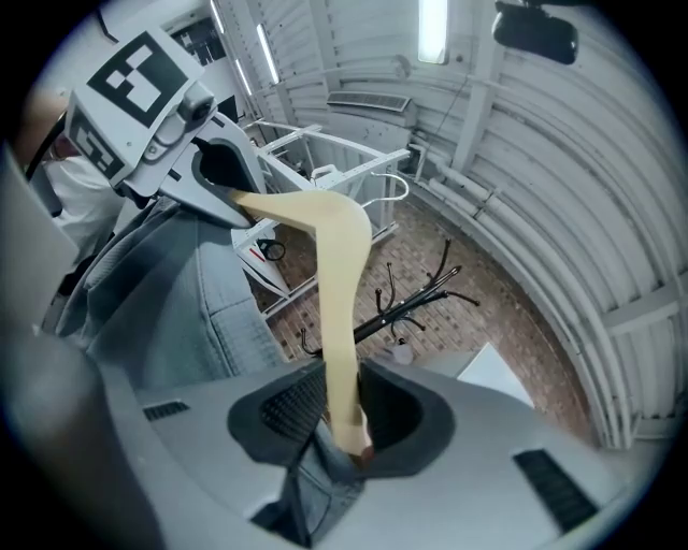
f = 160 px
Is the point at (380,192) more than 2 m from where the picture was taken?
no
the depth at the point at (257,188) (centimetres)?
15 cm
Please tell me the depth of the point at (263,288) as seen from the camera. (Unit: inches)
48 in
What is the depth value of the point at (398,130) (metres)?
1.13 m
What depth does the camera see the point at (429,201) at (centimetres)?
142 cm
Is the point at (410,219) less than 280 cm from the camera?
yes
